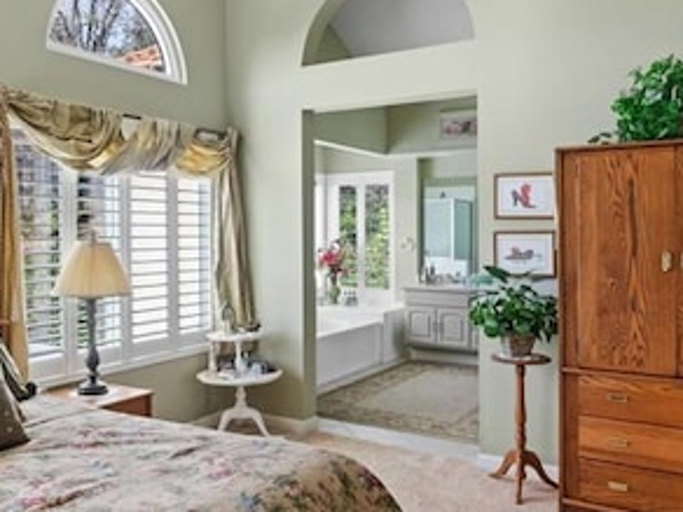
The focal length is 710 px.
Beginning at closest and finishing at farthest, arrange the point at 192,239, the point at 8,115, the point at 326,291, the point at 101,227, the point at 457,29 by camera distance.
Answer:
the point at 8,115
the point at 101,227
the point at 192,239
the point at 457,29
the point at 326,291

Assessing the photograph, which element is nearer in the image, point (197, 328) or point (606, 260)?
point (606, 260)

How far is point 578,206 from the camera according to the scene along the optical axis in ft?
11.6

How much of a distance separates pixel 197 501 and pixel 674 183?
258 centimetres

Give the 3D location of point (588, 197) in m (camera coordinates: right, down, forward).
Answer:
(1.14, -0.28, 3.52)

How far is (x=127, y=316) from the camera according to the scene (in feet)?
14.1

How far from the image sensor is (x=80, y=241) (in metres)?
3.58

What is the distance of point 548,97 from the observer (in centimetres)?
411

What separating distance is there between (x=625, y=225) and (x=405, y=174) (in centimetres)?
453

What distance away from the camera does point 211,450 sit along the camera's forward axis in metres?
2.21

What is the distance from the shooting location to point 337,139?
688 cm

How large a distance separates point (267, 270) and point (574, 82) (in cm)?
230

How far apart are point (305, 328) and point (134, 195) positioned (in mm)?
1507

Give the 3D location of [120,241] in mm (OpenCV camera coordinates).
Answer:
(-1375, -89, 4241)

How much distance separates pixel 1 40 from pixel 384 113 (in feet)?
15.9

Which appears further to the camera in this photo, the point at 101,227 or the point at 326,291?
the point at 326,291

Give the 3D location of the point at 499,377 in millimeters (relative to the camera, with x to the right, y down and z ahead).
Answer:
(891, 700, 4312)

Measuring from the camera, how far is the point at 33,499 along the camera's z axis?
1801 mm

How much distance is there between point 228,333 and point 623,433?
2.41m

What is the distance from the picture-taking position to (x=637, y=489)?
137 inches

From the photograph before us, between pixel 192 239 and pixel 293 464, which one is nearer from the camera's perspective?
pixel 293 464

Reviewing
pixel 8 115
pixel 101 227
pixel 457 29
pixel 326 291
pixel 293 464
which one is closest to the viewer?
pixel 293 464

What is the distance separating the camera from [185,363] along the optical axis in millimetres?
4751
